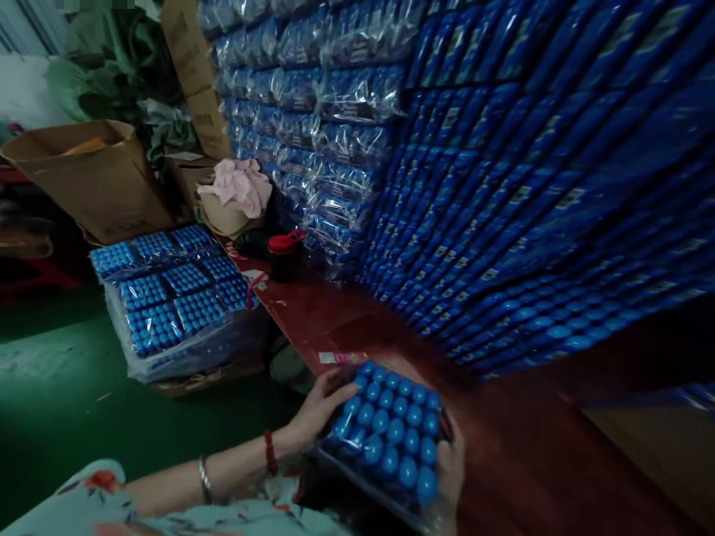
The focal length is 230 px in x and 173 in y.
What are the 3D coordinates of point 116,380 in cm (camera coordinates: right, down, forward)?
(-96.9, 62.8, 71.3)

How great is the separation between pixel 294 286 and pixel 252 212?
27.3cm

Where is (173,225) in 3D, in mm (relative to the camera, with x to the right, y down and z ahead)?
(-750, -244, 797)

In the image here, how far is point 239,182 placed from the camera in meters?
0.51

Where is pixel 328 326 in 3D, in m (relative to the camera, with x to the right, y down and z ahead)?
(-0.065, 0.172, 0.530)

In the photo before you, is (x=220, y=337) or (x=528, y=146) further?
(x=220, y=337)

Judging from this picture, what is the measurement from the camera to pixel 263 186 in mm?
537

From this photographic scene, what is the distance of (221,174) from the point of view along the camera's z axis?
52.4cm

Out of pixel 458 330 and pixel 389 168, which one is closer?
pixel 389 168

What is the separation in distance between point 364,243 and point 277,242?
0.641 ft

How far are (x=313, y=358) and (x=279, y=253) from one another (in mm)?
297

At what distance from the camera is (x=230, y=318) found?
60.3 cm

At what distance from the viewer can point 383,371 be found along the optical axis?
1.364 feet

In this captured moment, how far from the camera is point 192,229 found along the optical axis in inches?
30.32

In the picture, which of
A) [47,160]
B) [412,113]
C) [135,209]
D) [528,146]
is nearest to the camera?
[528,146]

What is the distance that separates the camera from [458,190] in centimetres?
37.2

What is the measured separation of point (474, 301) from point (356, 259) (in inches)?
9.86

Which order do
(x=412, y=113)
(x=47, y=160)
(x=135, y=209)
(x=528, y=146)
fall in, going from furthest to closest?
(x=135, y=209) → (x=47, y=160) → (x=412, y=113) → (x=528, y=146)

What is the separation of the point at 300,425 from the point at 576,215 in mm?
466

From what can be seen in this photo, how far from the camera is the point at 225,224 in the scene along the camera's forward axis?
0.62 m

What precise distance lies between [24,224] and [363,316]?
1621 millimetres

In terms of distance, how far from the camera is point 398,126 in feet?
1.20

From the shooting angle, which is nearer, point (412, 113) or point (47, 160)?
point (412, 113)
